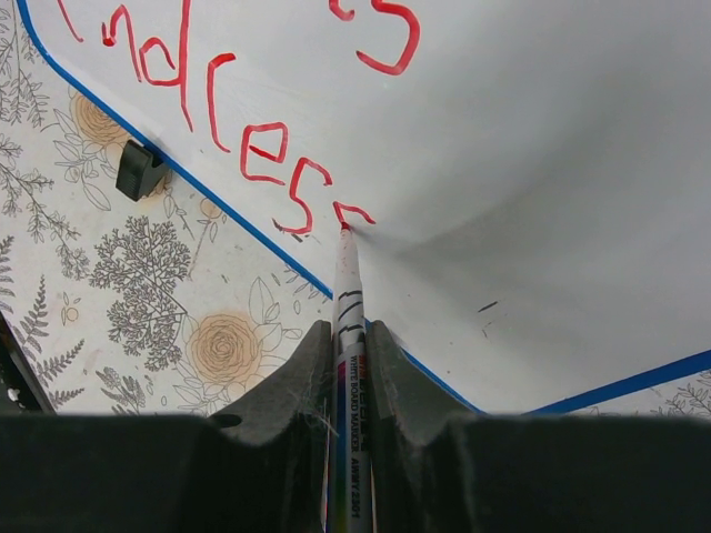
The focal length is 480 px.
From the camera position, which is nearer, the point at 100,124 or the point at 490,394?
the point at 490,394

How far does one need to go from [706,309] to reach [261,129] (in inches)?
6.13

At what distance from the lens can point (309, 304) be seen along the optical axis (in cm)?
25.8

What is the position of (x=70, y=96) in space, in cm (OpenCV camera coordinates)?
(-15.8, -9.5, 26.4)

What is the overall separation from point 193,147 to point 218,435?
20.0 cm

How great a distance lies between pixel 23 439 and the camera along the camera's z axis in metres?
0.033

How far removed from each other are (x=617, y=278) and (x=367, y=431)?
0.281ft

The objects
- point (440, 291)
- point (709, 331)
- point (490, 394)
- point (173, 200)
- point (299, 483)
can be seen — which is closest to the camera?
point (299, 483)

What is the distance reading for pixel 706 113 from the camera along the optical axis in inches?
3.97

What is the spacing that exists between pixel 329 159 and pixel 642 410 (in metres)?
0.207

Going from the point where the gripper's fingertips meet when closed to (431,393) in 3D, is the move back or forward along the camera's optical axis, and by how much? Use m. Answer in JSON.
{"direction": "back", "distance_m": 0.061}

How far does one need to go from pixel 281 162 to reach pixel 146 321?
5.36 inches

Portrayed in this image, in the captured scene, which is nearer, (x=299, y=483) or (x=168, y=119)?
(x=299, y=483)

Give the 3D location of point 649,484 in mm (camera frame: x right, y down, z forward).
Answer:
(19, 14, 31)

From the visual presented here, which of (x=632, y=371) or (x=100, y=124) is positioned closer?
(x=632, y=371)

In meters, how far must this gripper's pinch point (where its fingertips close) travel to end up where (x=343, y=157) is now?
0.062

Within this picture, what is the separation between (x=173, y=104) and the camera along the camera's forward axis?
20.4 cm

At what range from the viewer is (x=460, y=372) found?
0.692 ft

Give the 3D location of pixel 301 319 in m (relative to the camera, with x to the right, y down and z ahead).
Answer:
(-0.029, 0.028, 0.259)

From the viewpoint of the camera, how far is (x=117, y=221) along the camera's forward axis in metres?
0.265

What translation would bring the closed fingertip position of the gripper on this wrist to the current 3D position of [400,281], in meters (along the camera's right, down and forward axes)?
(0.020, -0.014, 0.046)

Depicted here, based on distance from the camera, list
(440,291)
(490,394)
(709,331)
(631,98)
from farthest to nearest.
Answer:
1. (490,394)
2. (440,291)
3. (709,331)
4. (631,98)

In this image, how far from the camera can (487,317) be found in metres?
0.180

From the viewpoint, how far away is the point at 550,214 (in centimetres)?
13.8

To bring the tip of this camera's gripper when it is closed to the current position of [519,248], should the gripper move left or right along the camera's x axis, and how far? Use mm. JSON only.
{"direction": "right", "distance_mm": 53}

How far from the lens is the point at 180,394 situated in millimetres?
266

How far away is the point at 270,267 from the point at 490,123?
0.157 metres
